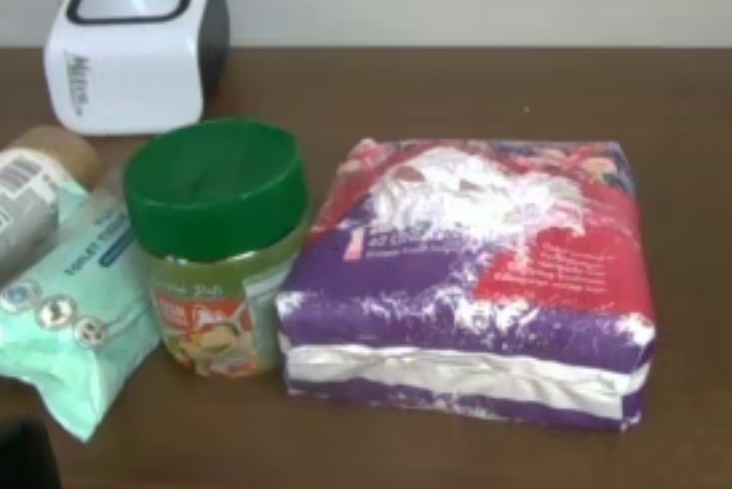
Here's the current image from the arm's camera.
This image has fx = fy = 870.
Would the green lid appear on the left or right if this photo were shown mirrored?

right

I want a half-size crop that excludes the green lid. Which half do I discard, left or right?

left

